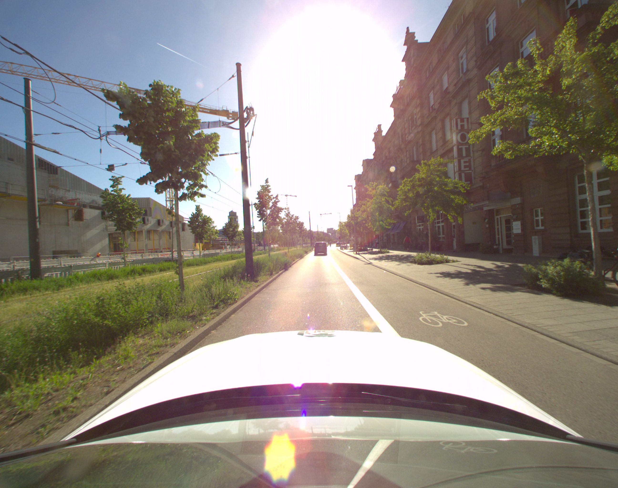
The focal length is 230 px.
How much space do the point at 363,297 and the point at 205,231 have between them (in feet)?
76.0

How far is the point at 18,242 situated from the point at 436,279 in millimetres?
36581

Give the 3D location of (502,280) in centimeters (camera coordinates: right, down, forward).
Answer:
(601, 117, 733)

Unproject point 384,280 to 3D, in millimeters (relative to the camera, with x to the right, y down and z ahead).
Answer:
(2766, 1474, 9029)

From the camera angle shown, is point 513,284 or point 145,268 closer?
point 513,284

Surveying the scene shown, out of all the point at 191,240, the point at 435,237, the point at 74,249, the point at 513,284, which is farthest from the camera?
the point at 191,240

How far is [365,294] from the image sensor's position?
6823 millimetres

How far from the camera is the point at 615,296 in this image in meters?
4.99

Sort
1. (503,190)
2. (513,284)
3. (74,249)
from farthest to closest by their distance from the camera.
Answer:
(74,249), (503,190), (513,284)

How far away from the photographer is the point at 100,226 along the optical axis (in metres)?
31.0

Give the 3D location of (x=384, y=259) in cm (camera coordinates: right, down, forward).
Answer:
(534, 128, 1732)

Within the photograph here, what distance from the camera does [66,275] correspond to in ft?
41.9

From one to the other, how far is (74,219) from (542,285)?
41381 millimetres

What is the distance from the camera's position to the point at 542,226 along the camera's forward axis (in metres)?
12.0

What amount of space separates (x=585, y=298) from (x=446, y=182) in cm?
972

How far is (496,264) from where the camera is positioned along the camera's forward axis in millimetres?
10512

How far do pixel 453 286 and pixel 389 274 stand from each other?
12.0ft

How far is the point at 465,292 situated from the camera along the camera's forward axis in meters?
6.41

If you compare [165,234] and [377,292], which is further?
[165,234]

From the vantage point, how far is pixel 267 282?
29.2 ft

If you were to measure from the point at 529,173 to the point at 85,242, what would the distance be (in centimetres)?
4342

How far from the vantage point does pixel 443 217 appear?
67.2 ft

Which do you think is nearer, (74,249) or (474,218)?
(474,218)
